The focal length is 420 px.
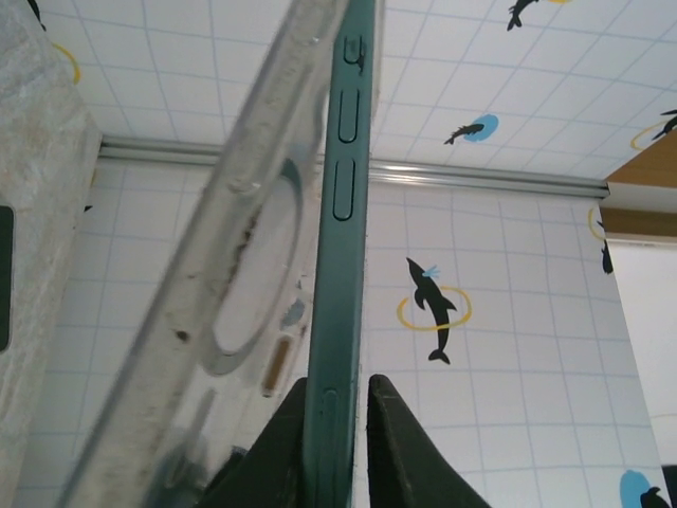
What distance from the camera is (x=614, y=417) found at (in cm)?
70.2

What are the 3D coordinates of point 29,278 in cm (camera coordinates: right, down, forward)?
(-35.1, 2.6, 46.7)

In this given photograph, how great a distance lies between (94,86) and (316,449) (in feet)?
2.233

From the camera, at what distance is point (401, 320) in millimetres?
697

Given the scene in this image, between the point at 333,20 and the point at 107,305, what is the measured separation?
0.651 meters

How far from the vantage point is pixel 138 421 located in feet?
0.197

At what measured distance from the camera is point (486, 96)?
62.0 centimetres

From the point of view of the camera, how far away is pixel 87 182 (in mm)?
603

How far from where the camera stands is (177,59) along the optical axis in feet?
1.790

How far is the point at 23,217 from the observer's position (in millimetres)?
452

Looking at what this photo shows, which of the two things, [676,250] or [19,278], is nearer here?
[19,278]

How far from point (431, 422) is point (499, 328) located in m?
0.206

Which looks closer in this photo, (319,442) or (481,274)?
(319,442)

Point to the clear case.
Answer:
(238, 255)

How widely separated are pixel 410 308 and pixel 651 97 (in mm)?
492

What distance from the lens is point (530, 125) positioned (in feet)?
2.234

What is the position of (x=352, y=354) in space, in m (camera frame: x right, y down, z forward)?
(0.003, 0.016, 0.069)

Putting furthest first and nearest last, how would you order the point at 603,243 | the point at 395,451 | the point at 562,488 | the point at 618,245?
the point at 618,245
the point at 603,243
the point at 562,488
the point at 395,451
